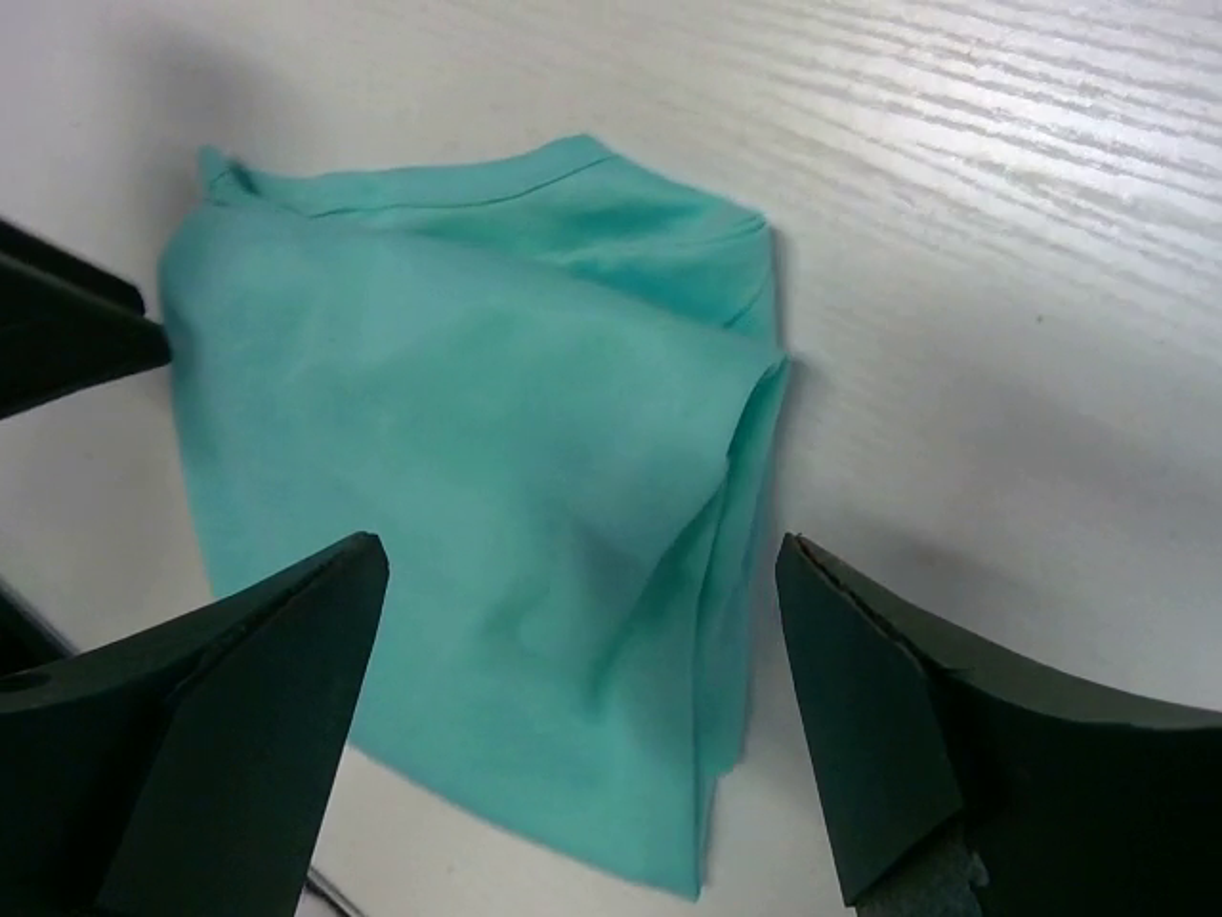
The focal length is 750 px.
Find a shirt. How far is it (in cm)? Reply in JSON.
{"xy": [459, 478], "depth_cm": 24.1}
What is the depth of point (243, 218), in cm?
26.7
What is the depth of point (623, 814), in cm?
25.7
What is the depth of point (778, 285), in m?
0.204
